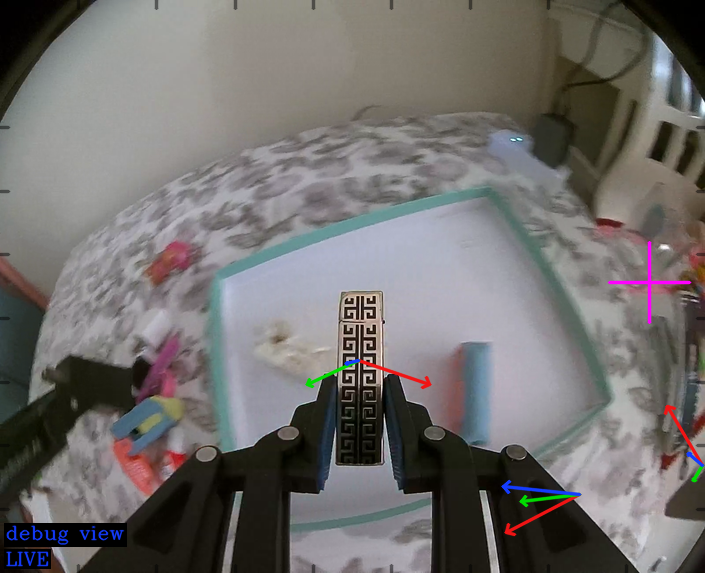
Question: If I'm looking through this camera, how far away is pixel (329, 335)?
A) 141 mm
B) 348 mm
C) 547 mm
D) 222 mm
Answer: D)

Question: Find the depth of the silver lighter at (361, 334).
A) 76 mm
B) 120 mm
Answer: B)

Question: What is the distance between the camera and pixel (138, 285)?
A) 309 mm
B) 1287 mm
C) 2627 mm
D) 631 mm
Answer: A)

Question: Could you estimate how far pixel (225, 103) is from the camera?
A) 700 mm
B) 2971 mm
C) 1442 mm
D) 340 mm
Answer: D)

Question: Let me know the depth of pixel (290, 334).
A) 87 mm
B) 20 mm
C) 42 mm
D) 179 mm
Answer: D)

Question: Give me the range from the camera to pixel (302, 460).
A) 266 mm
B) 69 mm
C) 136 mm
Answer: B)

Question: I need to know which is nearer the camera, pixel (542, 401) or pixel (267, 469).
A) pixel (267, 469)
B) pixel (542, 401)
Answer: A)

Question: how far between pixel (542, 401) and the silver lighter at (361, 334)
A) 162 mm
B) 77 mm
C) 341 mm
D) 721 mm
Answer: A)

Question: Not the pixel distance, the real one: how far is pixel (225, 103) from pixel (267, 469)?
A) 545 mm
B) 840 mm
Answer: A)

